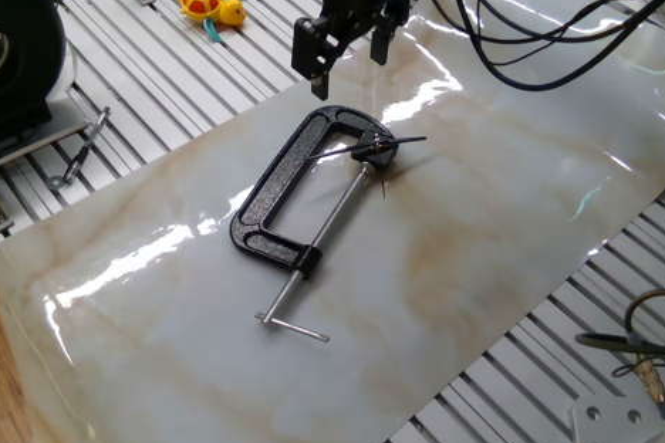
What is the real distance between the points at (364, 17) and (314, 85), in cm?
8.8
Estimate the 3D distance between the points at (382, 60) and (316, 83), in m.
0.10
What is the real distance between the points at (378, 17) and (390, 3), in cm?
5.5
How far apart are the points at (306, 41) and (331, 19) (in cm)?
3.4
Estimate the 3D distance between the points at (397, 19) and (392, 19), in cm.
0.5
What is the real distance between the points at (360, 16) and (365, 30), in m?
0.03
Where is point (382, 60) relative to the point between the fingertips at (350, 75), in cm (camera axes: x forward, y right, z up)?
0.9, 3.8, 2.0
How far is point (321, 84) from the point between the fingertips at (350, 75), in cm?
5.3
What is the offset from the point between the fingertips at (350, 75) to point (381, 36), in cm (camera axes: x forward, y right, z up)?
-1.0, 3.5, 4.2
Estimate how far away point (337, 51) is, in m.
0.67
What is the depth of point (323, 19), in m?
0.64
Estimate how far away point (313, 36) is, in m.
0.64
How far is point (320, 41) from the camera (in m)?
0.68
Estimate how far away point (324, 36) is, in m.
0.69
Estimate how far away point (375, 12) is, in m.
0.67
